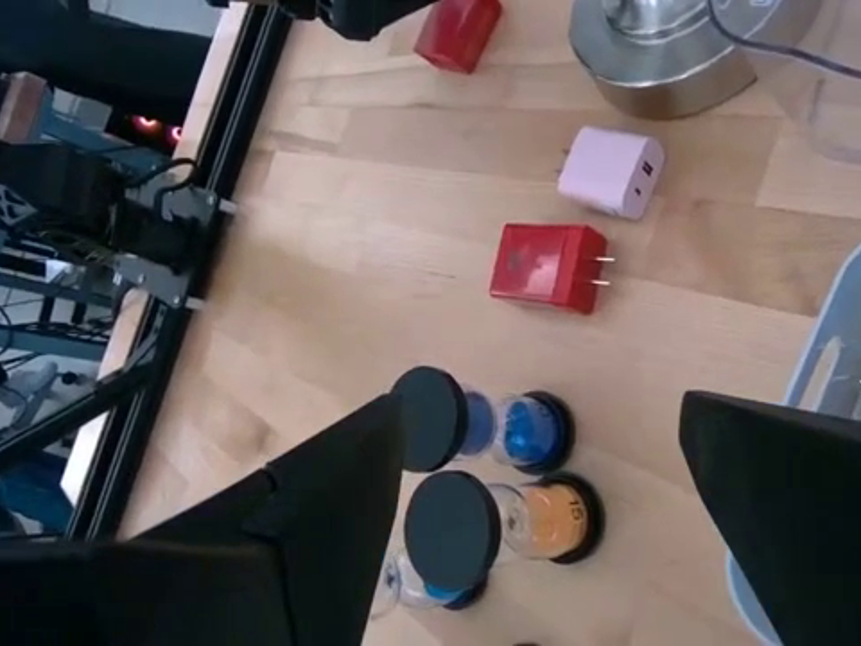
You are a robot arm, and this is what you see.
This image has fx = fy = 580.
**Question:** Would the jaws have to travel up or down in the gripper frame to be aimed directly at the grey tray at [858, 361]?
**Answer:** For pointing at the grey tray at [858, 361], the required vertical shift in the gripper frame is down.

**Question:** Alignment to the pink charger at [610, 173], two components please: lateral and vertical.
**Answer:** Translate 49 millimeters to the right and 22 millimeters up.

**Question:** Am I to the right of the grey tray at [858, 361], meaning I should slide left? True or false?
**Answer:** False

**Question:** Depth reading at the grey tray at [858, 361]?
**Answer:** It's about 230 millimeters away.

